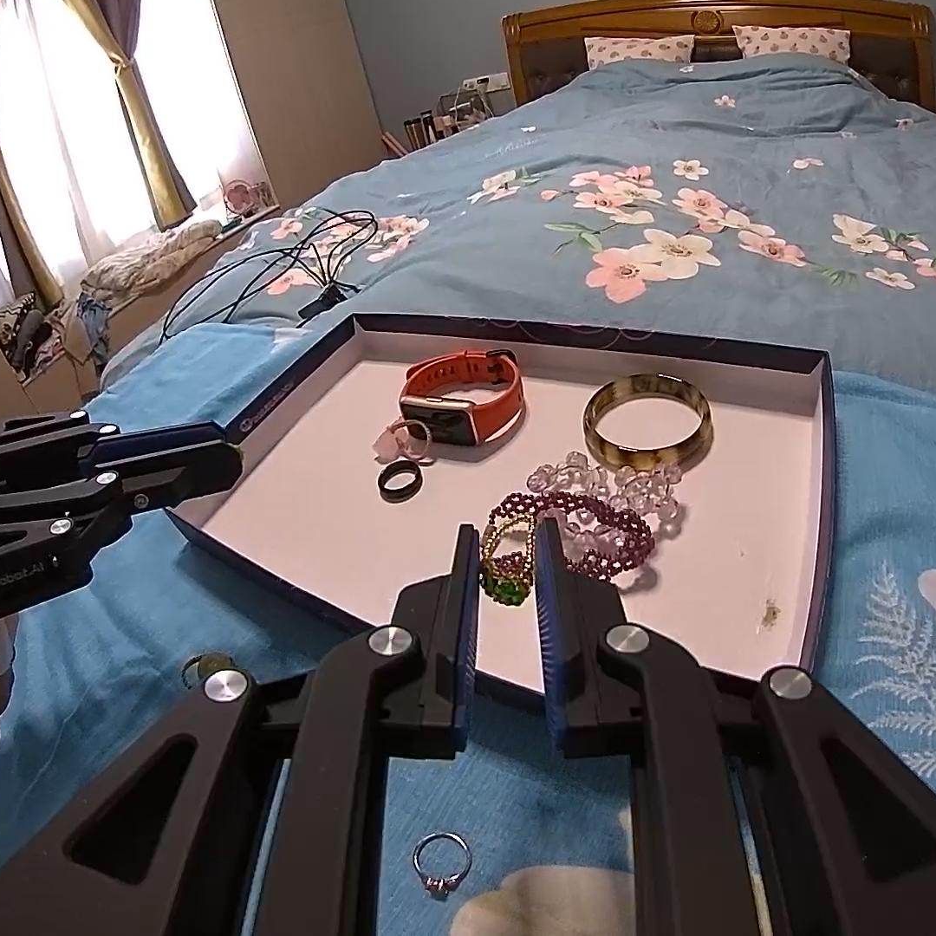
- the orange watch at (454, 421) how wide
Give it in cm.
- roughly 6.3 centimeters
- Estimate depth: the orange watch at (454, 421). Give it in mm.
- roughly 261 millimeters
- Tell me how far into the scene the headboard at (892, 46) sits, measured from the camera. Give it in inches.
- roughly 46.2 inches
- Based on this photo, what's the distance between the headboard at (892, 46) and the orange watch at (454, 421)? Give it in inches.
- roughly 84.0 inches
